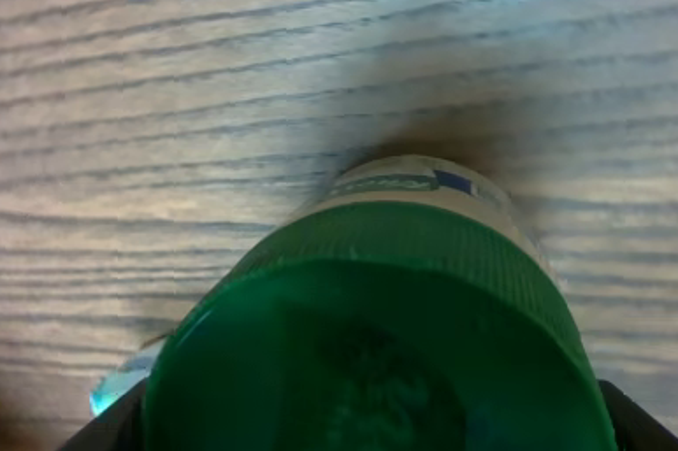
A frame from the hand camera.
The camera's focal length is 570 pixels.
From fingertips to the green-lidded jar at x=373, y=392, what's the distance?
I'd put it at 2.7 cm.

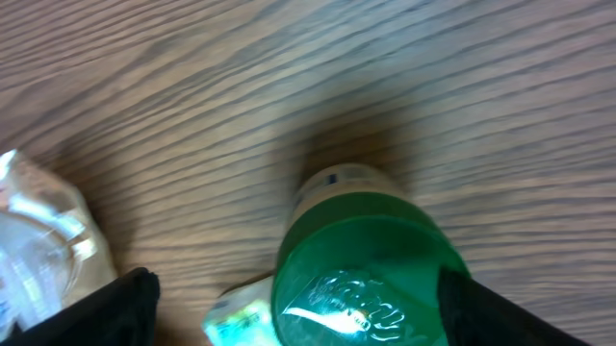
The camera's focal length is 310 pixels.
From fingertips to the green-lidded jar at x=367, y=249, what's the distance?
I'd put it at 2.3 cm.

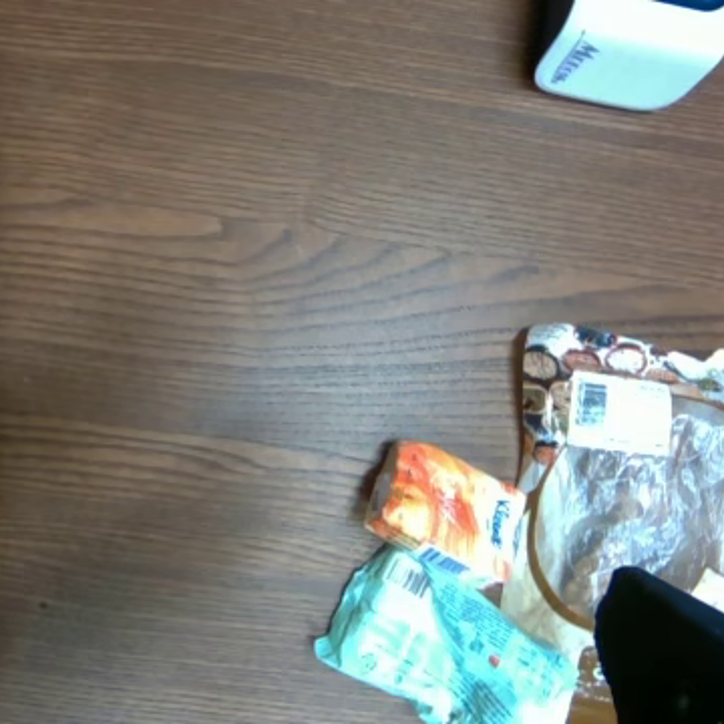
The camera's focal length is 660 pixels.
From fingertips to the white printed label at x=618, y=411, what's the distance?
I'd put it at 30.3 cm.

